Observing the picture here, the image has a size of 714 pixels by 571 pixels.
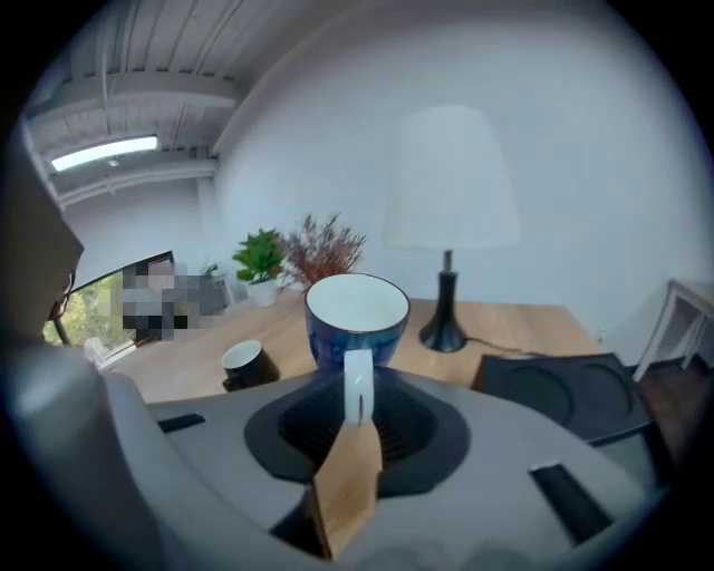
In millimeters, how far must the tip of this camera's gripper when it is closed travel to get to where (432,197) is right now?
179

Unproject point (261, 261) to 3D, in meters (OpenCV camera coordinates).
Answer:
(-0.341, -0.077, 0.544)

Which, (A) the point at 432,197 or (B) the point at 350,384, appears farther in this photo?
(A) the point at 432,197

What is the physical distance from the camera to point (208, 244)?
8.227ft

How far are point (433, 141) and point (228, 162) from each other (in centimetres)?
284.2

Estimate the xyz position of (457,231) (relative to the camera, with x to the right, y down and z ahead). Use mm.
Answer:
(103, -53, 154)

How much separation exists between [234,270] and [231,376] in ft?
9.039

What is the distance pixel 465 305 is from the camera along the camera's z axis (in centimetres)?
40.9

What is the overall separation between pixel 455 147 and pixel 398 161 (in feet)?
0.258

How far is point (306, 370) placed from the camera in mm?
282

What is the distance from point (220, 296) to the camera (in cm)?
280.2

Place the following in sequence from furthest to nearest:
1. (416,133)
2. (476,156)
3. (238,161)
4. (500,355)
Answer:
(238,161) → (500,355) → (416,133) → (476,156)

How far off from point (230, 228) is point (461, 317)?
275.8 centimetres

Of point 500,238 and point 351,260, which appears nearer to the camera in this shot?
point 500,238

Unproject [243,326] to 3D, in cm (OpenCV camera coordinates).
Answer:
(-37.0, 13.9, 47.5)

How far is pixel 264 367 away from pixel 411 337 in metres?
0.282

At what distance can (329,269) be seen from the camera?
37.5 cm

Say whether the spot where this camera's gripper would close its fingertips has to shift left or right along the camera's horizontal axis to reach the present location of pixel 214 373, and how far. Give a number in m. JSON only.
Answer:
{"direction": "left", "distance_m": 0.306}

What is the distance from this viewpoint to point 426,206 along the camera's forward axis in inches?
6.62

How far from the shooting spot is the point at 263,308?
59.6 cm

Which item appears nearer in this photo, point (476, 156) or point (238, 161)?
point (476, 156)

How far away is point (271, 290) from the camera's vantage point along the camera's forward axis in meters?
0.615

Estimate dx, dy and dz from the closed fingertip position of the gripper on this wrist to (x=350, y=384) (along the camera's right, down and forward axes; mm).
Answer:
(3, 7, -15)

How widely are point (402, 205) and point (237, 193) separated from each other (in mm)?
2364

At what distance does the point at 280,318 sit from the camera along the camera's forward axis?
0.502 metres

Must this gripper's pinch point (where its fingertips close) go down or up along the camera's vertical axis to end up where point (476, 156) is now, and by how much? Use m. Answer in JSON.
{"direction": "up", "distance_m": 0.189}

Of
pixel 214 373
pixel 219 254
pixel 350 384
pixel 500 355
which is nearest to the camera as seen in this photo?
pixel 350 384
